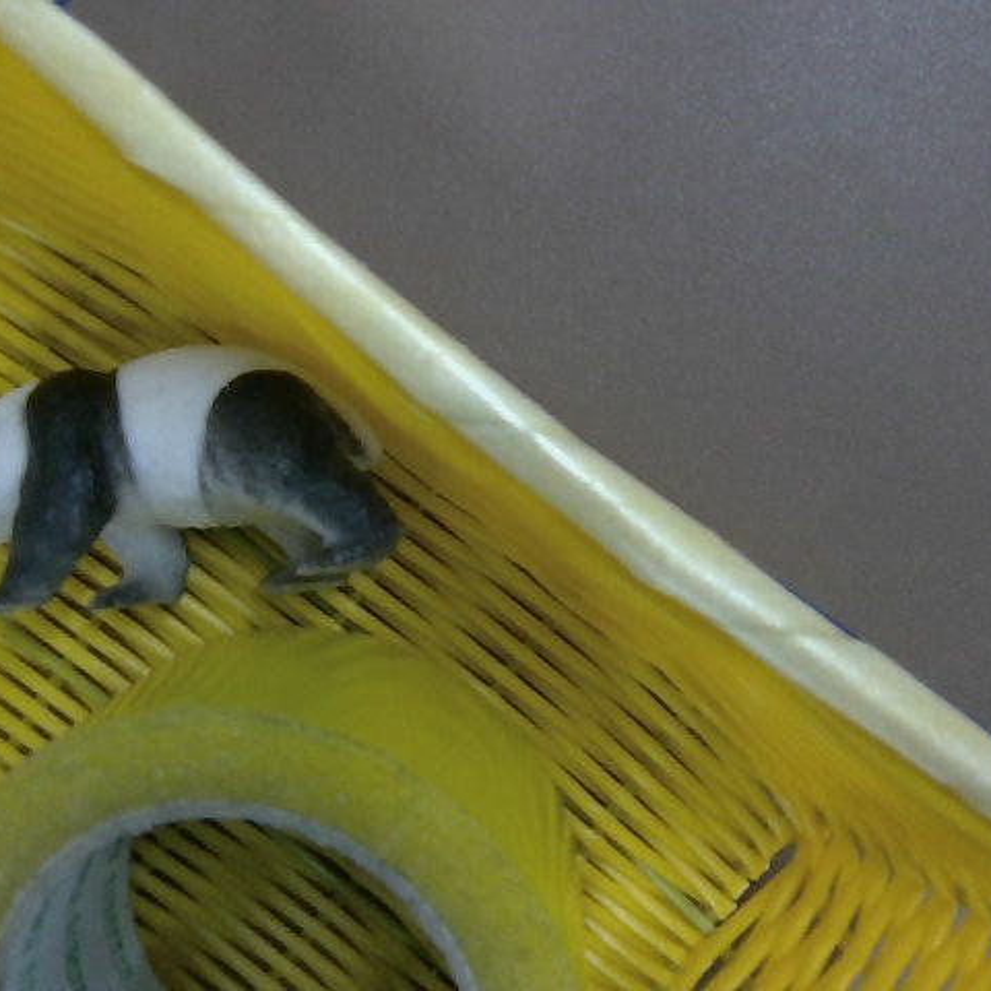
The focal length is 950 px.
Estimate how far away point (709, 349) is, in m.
0.189
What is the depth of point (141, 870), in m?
0.198
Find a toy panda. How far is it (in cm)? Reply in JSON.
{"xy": [151, 449], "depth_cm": 15.8}
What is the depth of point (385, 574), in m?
0.187
